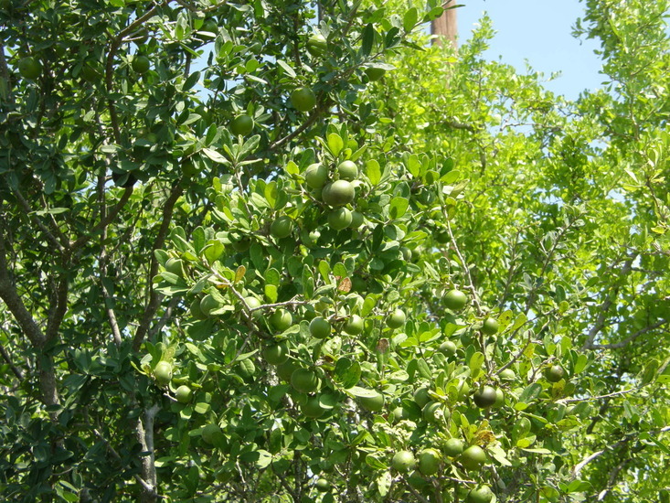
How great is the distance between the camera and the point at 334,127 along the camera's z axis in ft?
7.93

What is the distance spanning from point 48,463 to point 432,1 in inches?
99.3

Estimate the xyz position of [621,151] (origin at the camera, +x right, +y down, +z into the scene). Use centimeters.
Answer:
(210, -74, 522)

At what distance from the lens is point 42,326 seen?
508cm

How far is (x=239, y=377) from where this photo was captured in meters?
2.32

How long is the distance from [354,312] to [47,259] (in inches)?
84.7

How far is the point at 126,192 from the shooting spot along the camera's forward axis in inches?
133

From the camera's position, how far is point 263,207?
7.95 feet

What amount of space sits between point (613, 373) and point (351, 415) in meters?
2.07

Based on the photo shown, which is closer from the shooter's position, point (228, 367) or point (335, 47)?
point (228, 367)

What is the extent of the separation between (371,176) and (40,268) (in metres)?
2.21

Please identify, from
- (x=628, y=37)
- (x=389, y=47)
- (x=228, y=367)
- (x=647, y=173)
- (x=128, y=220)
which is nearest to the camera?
(x=228, y=367)

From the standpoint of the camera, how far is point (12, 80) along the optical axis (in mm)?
3701

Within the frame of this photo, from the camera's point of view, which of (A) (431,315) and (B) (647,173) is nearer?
(B) (647,173)

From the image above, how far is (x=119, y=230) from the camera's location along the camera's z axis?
405 centimetres

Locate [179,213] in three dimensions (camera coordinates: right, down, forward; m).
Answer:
(-0.92, -0.22, 4.21)

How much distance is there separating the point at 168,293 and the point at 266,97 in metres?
1.65

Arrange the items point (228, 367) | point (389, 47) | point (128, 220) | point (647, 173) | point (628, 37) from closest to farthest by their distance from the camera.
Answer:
point (228, 367)
point (389, 47)
point (647, 173)
point (128, 220)
point (628, 37)

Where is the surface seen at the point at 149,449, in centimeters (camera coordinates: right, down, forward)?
(-84, 89, 320)

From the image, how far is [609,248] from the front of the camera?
4.44 meters

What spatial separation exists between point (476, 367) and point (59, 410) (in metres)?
1.87

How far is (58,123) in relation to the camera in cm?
363
